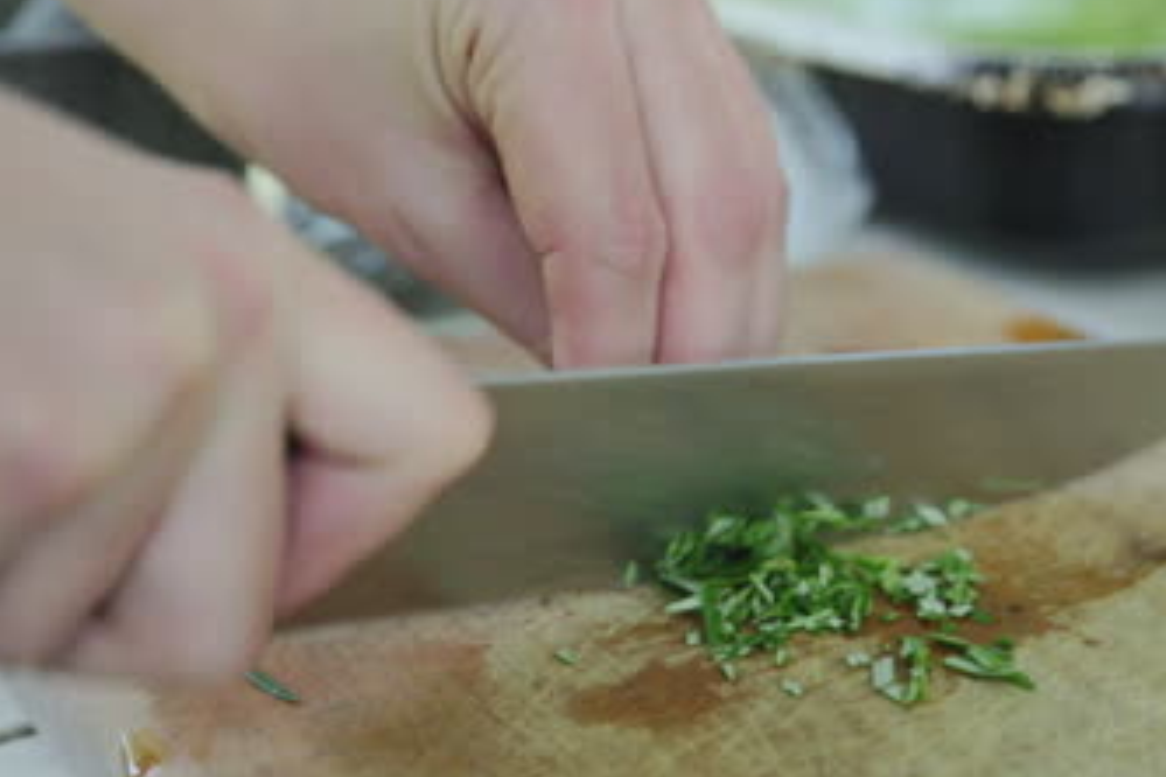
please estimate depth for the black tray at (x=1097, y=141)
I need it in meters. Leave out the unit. 0.709
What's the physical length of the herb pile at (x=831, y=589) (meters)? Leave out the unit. 0.079
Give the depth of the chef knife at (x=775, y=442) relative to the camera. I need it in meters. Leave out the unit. 0.544
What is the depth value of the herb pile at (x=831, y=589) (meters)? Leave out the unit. 0.532
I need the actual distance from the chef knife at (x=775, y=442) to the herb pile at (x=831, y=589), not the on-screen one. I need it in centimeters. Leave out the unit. 3.3
